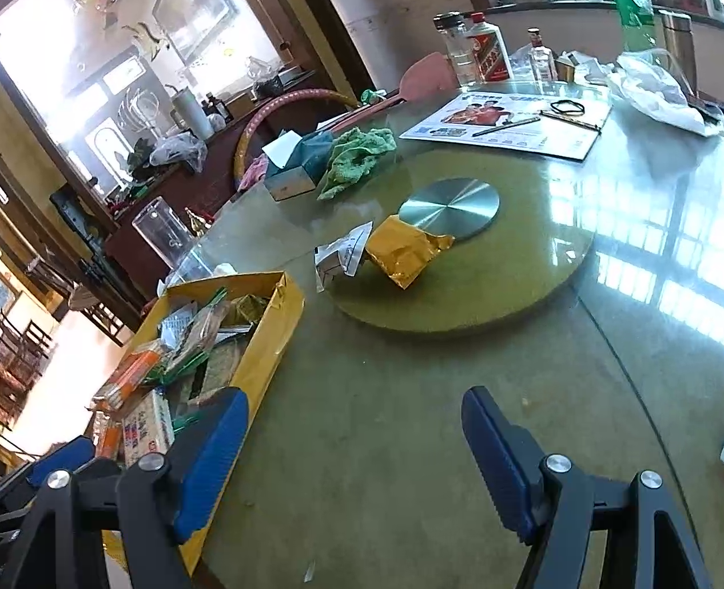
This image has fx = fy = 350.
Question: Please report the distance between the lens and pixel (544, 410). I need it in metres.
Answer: 0.218 metres

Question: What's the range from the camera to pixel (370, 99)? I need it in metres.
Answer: 0.733 metres

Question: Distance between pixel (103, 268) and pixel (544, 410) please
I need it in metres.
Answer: 1.521 metres

